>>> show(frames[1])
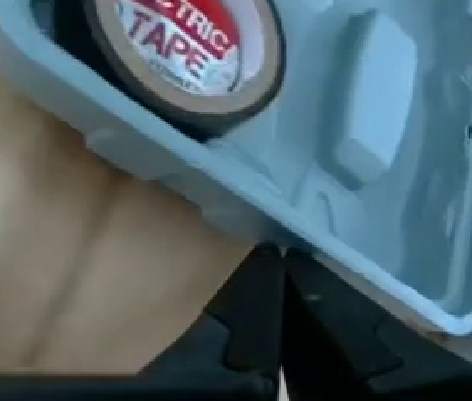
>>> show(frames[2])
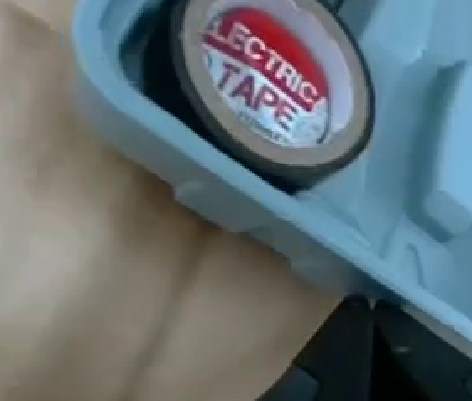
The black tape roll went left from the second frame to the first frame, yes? yes
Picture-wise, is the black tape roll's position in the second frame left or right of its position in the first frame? right
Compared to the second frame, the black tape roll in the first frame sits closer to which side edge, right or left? left
